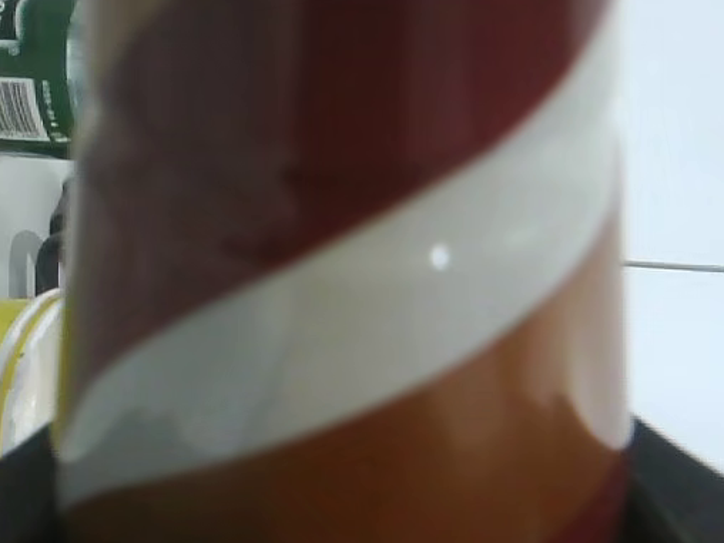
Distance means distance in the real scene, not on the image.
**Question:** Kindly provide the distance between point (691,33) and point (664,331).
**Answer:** 22.0 cm.

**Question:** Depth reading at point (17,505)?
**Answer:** 7.3 cm.

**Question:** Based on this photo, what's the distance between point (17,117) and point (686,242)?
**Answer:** 47.9 cm.

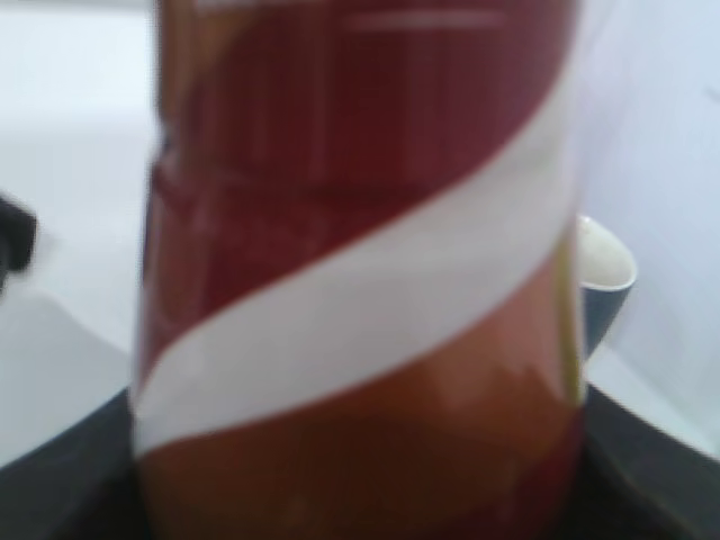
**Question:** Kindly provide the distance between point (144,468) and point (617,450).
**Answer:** 6.2 cm.

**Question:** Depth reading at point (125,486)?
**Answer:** 6.8 cm.

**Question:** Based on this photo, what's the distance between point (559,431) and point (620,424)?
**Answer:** 0.9 cm.

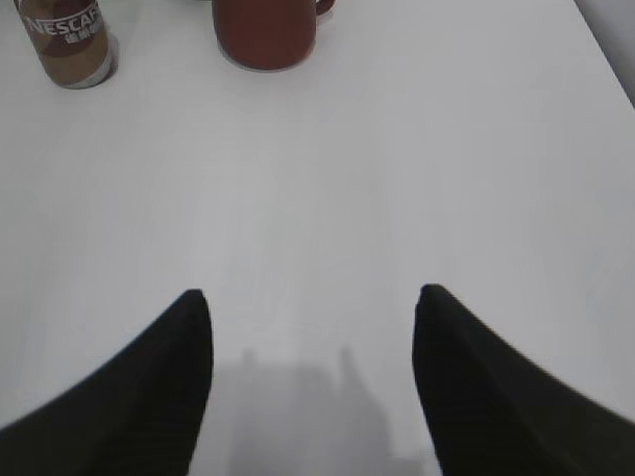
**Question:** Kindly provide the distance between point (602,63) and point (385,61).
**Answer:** 17.5 cm.

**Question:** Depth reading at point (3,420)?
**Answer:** 24.3 cm.

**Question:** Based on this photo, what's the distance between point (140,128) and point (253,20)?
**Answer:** 10.7 cm.

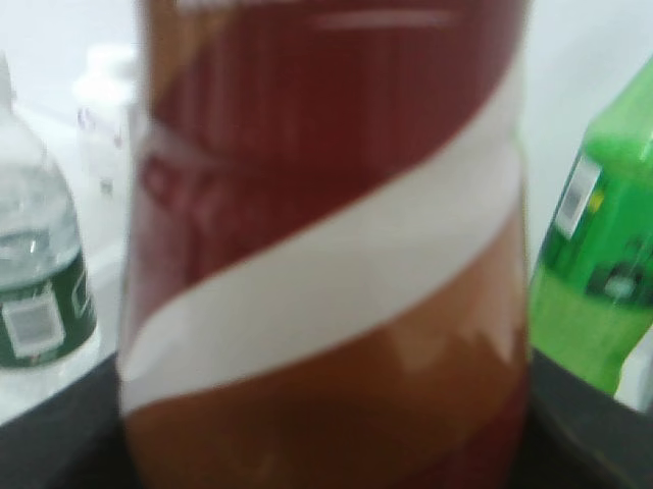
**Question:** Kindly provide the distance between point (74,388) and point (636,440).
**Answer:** 8.0 cm.

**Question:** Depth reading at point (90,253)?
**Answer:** 39.8 cm.

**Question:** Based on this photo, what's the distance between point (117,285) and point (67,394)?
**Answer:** 31.9 cm.

